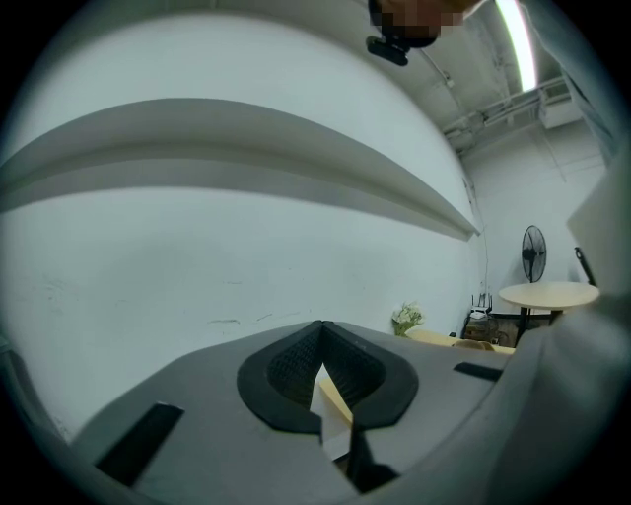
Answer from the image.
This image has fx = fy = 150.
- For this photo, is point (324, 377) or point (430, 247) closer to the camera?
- Point (324, 377)
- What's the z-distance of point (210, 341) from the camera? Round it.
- 0.29 m
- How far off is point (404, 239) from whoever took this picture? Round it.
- 0.69 m
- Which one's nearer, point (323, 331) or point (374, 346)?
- Point (374, 346)
